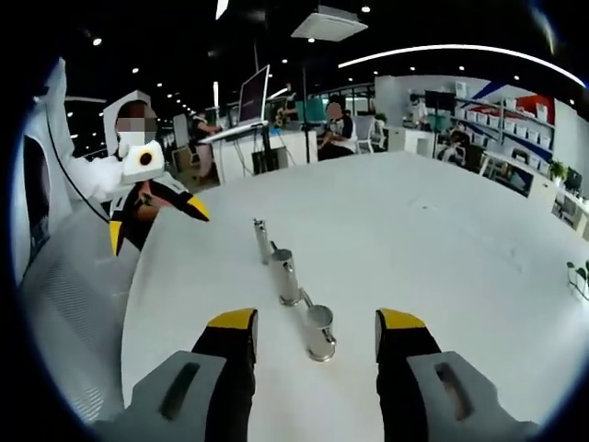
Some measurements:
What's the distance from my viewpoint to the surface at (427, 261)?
Around 23.9 cm.
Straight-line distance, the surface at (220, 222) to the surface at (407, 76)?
Close to 598.5 cm.
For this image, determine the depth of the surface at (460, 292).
Estimated at 18.0 cm.
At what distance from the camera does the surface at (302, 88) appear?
160.7 cm or so.
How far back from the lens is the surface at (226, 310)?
About 19.9 cm from the camera.
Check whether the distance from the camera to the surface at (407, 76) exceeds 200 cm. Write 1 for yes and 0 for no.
1
